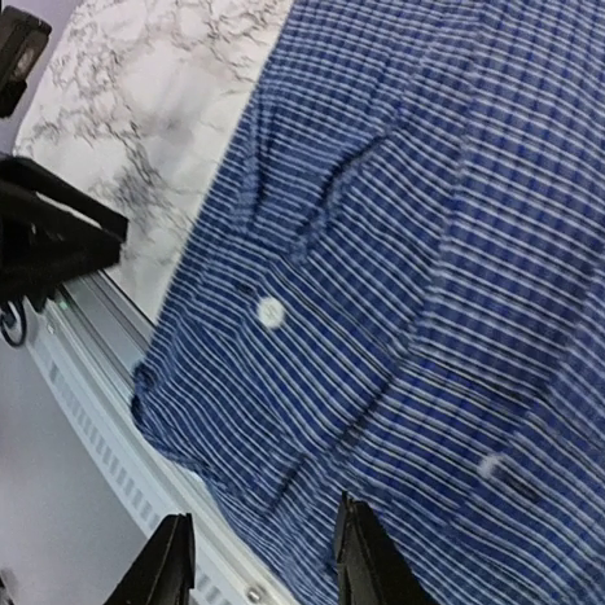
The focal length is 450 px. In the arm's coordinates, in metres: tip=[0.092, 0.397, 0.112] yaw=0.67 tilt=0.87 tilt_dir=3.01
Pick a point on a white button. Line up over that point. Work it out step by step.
White button: at (268, 310)
Going straight down, the gripper lands at: (385, 467)
Error right in the image ~ -0.051 m
Error up in the image ~ 0.062 m
Image right, in the arm's axes = (cos(yaw), sin(yaw)) = (cos(0.67), sin(0.67)) = (0.784, 0.621)
Image up, in the arm's axes = (-sin(yaw), cos(yaw)) = (-0.621, 0.784)
Move = error right * image right + error up * image up = -0.051 * (0.784, 0.621) + 0.062 * (-0.621, 0.784) = (-0.078, 0.017) m
Goal = tip + move = (0.092, 0.397) + (-0.078, 0.017) = (0.014, 0.414) m
Distance to move = sqrt((-0.078)**2 + 0.017**2) = 0.080 m
Lined up already (within 0.02 m)? 0.080 >= 0.02, so no
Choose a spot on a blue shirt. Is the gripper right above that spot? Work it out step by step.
Blue shirt: at (419, 314)
Going straight down, the gripper lands at: (385, 467)
Error right in the image ~ 0.012 m
Error up in the image ~ 0.055 m
Image right, in the arm's axes = (cos(yaw), sin(yaw)) = (cos(0.67), sin(0.67)) = (0.784, 0.621)
Image up, in the arm's axes = (-sin(yaw), cos(yaw)) = (-0.621, 0.784)
Move = error right * image right + error up * image up = 0.012 * (0.784, 0.621) + 0.055 * (-0.621, 0.784) = (-0.025, 0.051) m
Goal = tip + move = (0.092, 0.397) + (-0.025, 0.051) = (0.067, 0.448) m
Distance to move = sqrt((-0.025)**2 + 0.051**2) = 0.057 m
Lined up (within 0.02 m)? 0.057 >= 0.02, so no
